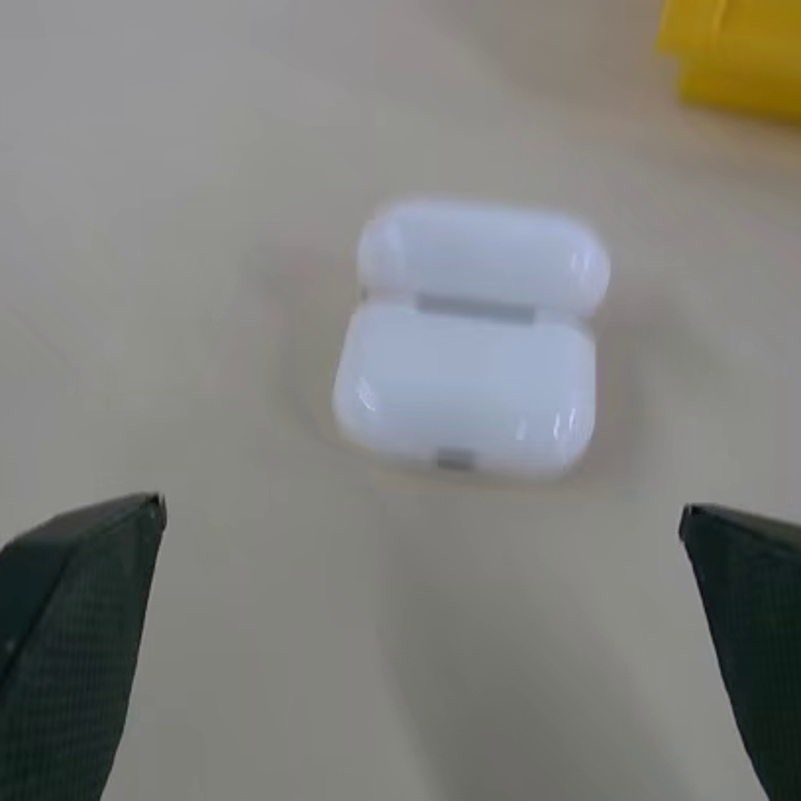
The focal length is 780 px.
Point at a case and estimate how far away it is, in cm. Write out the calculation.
Location: (468, 344)
Edge pixels: (349, 321), (595, 352)
Span in pixels = sqrt((595 - 349)^2 + (352 - 321)^2) = 248 px
Actual span: about 5.4 cm
Distance from the camera = focal length * actual span / span in pixels = 780 * 5.4 / 248 = 17.0 cm
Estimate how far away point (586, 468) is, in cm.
15.3
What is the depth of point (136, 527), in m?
0.092
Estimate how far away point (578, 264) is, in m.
0.167
